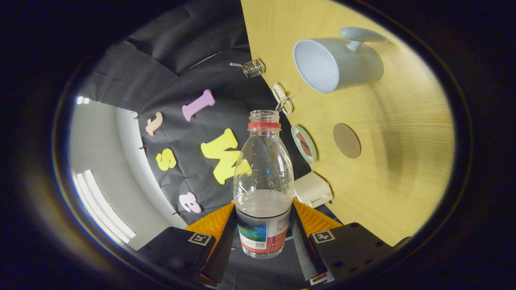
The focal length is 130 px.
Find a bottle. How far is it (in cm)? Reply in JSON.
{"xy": [264, 175], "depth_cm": 10.6}
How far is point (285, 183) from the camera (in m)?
0.11
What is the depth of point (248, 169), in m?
0.11
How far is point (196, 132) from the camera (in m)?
0.89
